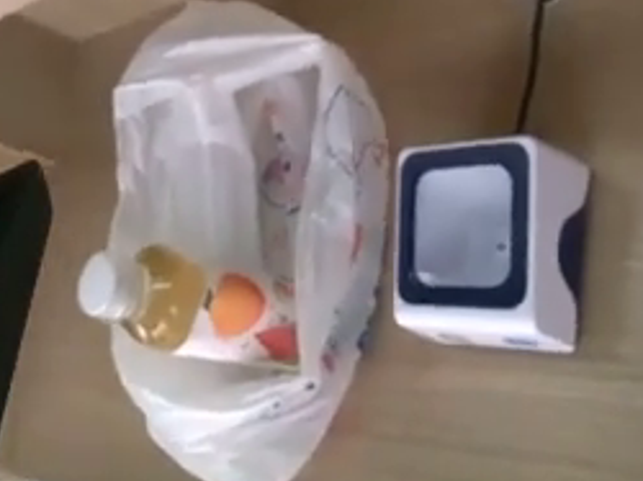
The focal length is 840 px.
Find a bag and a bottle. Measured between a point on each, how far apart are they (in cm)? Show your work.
Bag: at (227, 415), depth ~ 52.7 cm
Bottle: at (194, 312), depth ~ 53.1 cm
Gap in the image plane ~ 6.8 cm
Depth gap = 53.1 - 52.7 = 0.4 cm
Distance = sqrt(gap in the image plane**2 + depth gap**2) = sqrt(6.8**2 + 0.4**2) = 6.8 cm
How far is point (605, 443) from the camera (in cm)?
43.0
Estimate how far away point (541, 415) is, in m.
0.46
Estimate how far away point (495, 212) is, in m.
0.45
